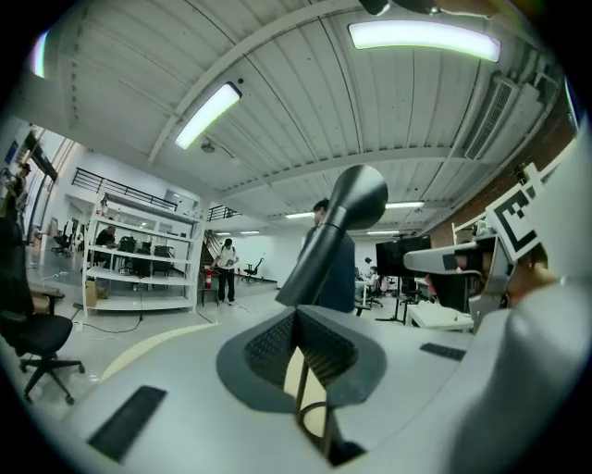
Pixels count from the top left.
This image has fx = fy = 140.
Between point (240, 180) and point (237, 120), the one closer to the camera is point (237, 120).
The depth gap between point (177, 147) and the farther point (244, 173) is 0.99 m.
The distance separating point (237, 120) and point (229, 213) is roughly 5.00 m.
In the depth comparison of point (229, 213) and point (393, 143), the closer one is point (393, 143).
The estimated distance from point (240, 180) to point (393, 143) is 3.16 m.
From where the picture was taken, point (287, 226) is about 5.86 m away.
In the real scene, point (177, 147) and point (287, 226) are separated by 4.58 m, point to point.
